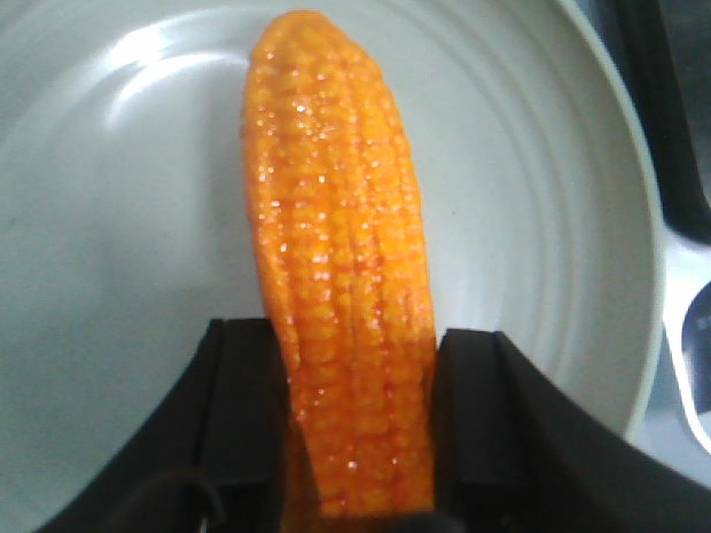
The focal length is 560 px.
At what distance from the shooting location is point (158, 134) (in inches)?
5.80

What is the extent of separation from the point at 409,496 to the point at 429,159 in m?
0.091

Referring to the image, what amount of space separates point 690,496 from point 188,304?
116 mm

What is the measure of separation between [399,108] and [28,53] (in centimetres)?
9.7

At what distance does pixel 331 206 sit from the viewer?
0.110m

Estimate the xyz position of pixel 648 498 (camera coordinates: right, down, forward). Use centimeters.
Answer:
(3.4, 2.7, 6.7)

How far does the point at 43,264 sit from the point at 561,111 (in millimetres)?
140

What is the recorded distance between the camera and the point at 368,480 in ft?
0.350

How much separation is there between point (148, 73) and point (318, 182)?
6.9 centimetres

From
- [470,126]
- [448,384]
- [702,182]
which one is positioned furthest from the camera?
[470,126]

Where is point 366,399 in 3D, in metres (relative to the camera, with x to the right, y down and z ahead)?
(0.002, 0.025, 0.107)

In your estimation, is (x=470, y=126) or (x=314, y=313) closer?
(x=314, y=313)

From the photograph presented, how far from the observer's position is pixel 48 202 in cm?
14.2

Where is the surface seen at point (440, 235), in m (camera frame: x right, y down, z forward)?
(0.024, -0.009, 0.159)

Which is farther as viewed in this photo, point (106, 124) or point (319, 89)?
point (106, 124)

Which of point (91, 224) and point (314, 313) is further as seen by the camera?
point (91, 224)

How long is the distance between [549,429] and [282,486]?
4.1cm

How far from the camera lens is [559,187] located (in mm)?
156

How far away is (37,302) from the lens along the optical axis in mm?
141

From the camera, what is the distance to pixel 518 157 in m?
0.159

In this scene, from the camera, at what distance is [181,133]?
148 millimetres

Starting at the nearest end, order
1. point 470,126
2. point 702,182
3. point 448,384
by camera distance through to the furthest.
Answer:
point 448,384 → point 702,182 → point 470,126

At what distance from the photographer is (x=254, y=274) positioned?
0.151 m
